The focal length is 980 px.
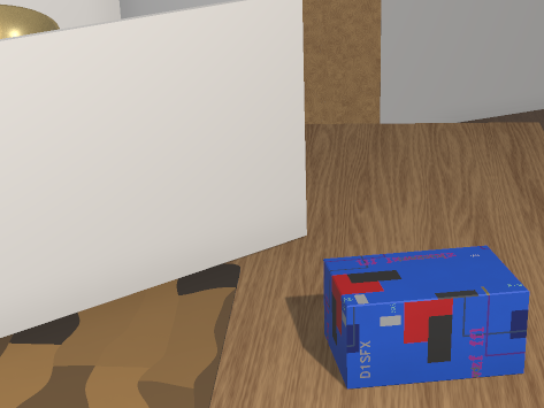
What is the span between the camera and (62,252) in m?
0.746

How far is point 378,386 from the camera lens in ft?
2.154

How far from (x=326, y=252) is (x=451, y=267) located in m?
0.203

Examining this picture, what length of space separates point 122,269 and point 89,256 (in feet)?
0.113

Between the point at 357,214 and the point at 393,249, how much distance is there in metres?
0.094

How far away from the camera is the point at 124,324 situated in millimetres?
745

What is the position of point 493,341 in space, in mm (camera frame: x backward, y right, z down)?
(-656, 145, 91)

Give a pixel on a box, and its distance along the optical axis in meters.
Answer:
[424,316], 0.643 meters

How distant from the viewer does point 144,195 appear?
781 mm

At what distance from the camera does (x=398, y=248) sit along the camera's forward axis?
2.876 ft

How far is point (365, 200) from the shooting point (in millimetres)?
996

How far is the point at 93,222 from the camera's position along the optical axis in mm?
757

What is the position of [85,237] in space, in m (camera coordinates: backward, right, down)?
(-0.755, -0.144, 0.026)

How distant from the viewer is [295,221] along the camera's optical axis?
89.2cm

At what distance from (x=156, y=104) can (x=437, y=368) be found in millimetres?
294
